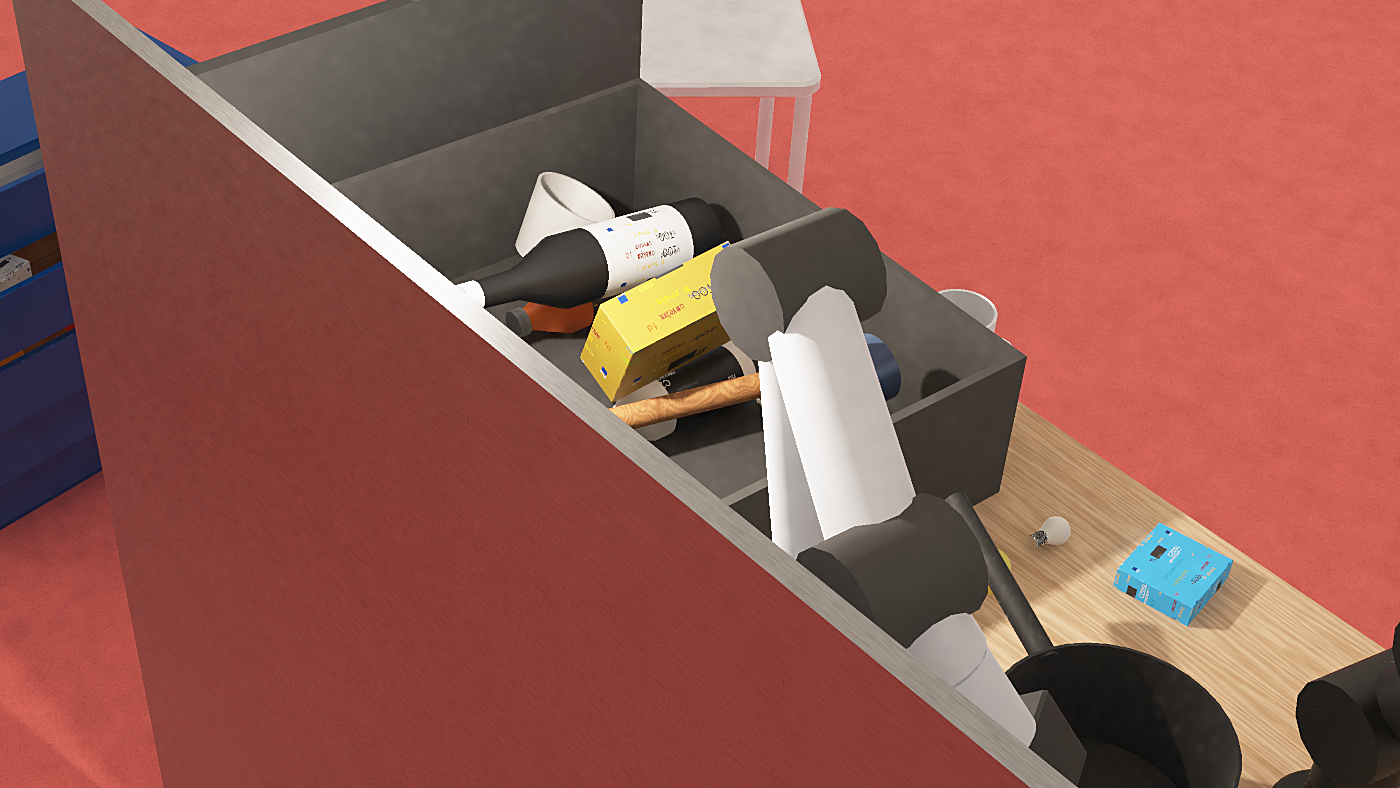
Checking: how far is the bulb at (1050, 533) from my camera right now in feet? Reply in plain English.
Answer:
The distance between the lens and the bulb at (1050, 533) is 6.0 feet.
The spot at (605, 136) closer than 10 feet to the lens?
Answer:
Yes.
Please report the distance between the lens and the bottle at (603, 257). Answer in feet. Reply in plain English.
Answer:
The z-distance from the camera to the bottle at (603, 257) is 6.3 feet.
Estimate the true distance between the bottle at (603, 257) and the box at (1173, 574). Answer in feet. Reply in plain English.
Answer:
The vector from the bottle at (603, 257) to the box at (1173, 574) has a length of 2.1 feet.
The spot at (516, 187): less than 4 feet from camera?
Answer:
No.
